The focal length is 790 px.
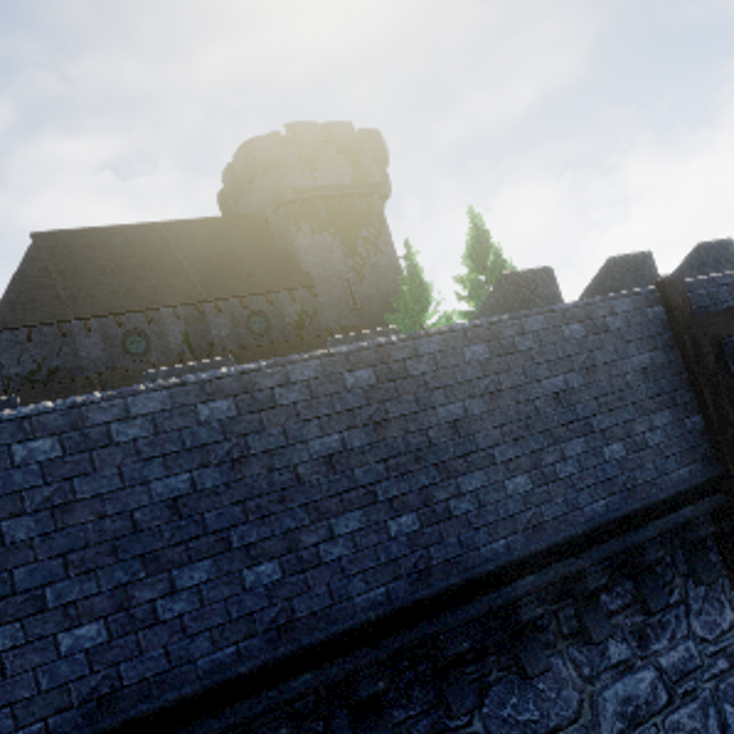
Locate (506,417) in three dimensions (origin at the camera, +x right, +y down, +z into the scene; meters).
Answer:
(1.53, 0.55, 8.56)

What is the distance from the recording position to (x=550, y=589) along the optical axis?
8.84m

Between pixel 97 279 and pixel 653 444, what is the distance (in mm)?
31927

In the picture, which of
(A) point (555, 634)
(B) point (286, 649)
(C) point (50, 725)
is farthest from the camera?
(A) point (555, 634)

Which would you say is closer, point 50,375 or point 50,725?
point 50,725

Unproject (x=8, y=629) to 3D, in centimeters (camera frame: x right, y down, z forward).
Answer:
(-265, 194, 591)

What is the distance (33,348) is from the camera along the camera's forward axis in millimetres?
33867

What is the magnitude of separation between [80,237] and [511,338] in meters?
34.2

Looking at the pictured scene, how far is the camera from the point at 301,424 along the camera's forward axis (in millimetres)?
7424

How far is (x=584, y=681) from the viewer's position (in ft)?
28.7

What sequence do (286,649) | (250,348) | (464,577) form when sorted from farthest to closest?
(250,348) > (464,577) > (286,649)

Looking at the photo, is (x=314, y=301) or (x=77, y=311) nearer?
(x=77, y=311)

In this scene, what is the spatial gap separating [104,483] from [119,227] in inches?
1416

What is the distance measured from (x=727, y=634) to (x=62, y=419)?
333 inches

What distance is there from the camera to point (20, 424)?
632cm

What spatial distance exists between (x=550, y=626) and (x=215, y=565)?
4.08 meters

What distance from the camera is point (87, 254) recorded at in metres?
37.9

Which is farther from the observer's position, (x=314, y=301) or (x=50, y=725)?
(x=314, y=301)

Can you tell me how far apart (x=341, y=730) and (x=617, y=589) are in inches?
151

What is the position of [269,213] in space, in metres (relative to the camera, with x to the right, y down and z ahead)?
(-5.12, -8.21, 42.36)

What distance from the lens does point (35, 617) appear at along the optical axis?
6.01 m

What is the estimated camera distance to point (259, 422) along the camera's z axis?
7.24 metres

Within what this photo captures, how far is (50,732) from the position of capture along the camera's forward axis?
5851mm
